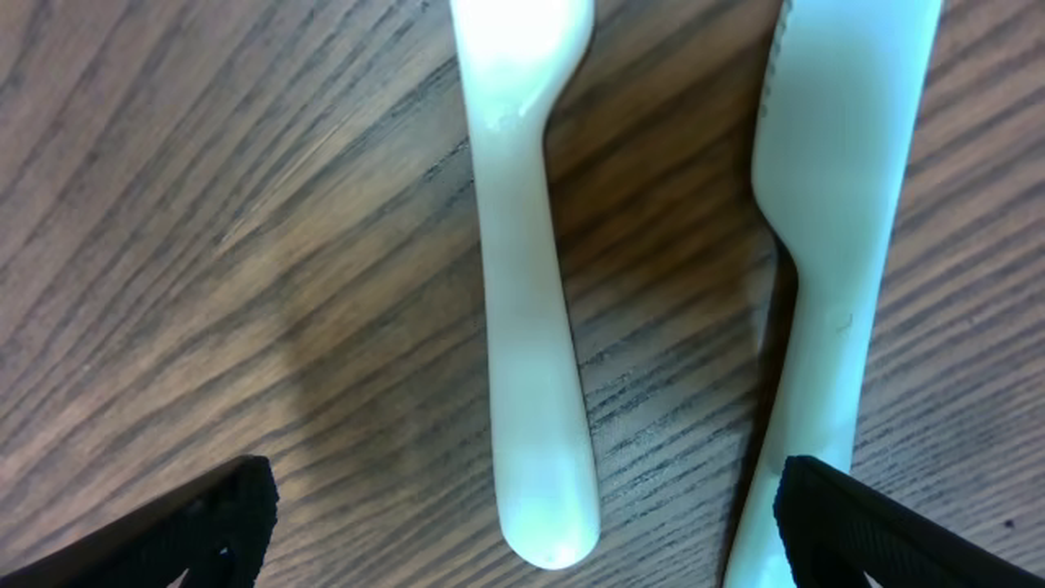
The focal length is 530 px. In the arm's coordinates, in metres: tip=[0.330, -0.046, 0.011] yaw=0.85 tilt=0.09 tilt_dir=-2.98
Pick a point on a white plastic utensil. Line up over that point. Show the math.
White plastic utensil: pixel (531, 329)
Spot straight below the gripper: (523, 427)
Error right in the picture: about 0.001 m
Error up in the picture: about 0.023 m
Picture right, in the arm's axes = (cos(yaw), sin(yaw)) = (cos(0.85), sin(0.85)) = (0.660, 0.751)
Picture up, in the arm's axes = (-sin(yaw), cos(yaw)) = (-0.751, 0.660)
Move = error right * picture right + error up * picture up = 0.001 * (0.660, 0.751) + 0.023 * (-0.751, 0.660) = (-0.017, 0.016) m
Goal = tip + move = (0.330, -0.046) + (-0.017, 0.016) = (0.313, -0.030) m
Distance to move = sqrt((-0.017)^2 + 0.016^2) = 0.023 m
Lined up before the move (within 0.02 m)? 0.023 >= 0.02, so no
